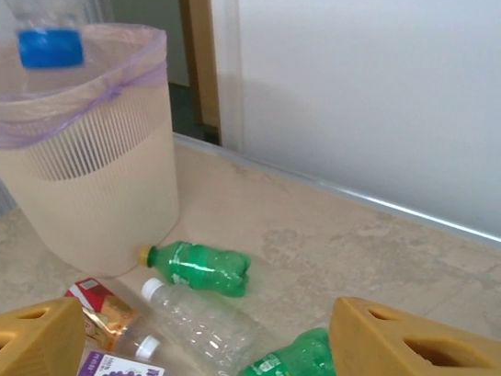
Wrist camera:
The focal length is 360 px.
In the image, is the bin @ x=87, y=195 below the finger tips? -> No.
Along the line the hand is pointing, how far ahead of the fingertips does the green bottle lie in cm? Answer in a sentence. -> The along-axis distance from the fingertips to the green bottle works out to 17.0 centimeters.
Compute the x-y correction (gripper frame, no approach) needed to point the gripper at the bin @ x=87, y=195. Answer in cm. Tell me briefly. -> You'd move 14.7 centimeters to the left and 13.9 centimeters down.
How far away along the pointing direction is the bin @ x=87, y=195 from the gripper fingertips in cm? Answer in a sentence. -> The bin lies ahead of the gripper tips, along the gripper axis, by 31.7 centimeters.
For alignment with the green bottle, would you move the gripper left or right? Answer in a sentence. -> From the hand's current position, the green bottle is to the right.
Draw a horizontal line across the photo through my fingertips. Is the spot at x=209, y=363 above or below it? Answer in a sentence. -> The spot at x=209, y=363 appears below the fingertips in the photo.
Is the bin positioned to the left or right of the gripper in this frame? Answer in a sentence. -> To grasp the bin, the jaws have to slide left.
